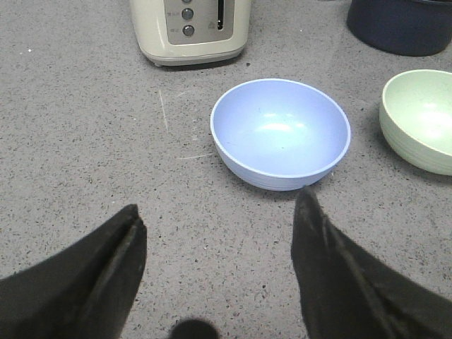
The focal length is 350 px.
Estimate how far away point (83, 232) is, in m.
0.314
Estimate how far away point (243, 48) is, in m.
0.474
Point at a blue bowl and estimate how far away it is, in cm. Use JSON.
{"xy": [281, 132], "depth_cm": 38.7}
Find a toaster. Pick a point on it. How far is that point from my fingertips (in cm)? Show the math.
Where the fingertips would meet: at (225, 254), depth ≈ 11.6 cm
Toaster: at (178, 32), depth ≈ 42.2 cm
Ahead = object depth - fingertip depth = 42.2 - 11.6 = 30.6 cm
Right of the fingertips ≈ -5.8 cm
Down from the fingertips ≈ -18.1 cm
Distance = √(ahead² + right² + down²) = √(30.6² + (-5.8)² + (-18.1)²) = 36.0 cm
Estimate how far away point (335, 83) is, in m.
0.463
